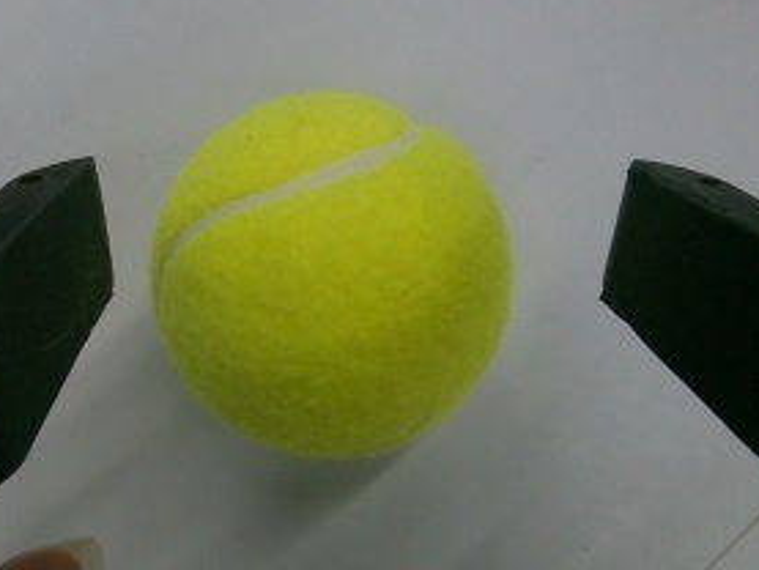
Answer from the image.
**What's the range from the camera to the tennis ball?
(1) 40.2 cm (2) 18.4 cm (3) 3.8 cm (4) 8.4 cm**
4

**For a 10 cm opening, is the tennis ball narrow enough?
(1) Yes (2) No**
1

